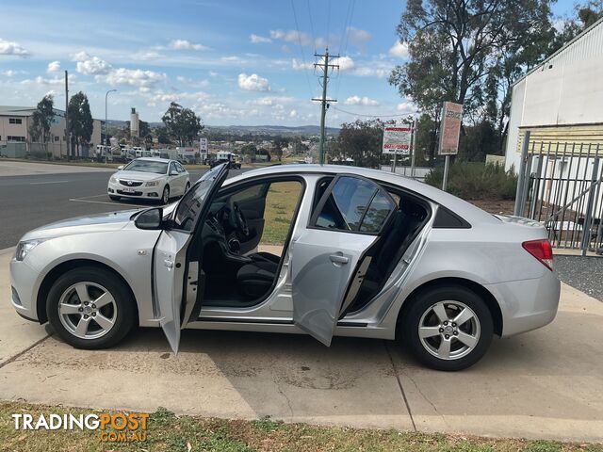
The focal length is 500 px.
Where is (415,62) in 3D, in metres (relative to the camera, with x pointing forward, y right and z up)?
(38.12, 8.74, 12.48)

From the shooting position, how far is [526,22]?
35.9m

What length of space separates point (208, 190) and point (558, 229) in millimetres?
9854

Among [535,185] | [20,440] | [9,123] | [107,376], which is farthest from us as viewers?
[9,123]

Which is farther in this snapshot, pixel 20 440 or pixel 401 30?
pixel 401 30

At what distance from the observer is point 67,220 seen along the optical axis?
14.7 ft

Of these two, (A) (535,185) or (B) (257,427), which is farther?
(A) (535,185)

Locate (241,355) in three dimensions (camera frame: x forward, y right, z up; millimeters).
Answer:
(4180, -501, -1085)

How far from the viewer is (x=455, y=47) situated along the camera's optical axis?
3756cm

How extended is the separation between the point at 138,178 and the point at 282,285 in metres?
12.6

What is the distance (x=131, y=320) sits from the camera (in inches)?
159

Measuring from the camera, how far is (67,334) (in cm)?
407

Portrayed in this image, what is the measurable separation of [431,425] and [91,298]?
9.04 feet

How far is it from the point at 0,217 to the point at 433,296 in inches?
417

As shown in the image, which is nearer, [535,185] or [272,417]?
[272,417]

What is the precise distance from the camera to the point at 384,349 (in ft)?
14.6

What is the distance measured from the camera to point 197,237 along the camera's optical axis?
3.52 metres

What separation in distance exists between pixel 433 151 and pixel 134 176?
4042 centimetres

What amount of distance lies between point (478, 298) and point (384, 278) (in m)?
0.74

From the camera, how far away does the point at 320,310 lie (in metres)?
3.61

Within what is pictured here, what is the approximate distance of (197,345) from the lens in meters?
4.32

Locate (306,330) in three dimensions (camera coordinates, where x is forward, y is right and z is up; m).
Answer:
(3.75, 0.04, -0.78)

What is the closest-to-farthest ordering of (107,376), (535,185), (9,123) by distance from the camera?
(107,376) → (535,185) → (9,123)
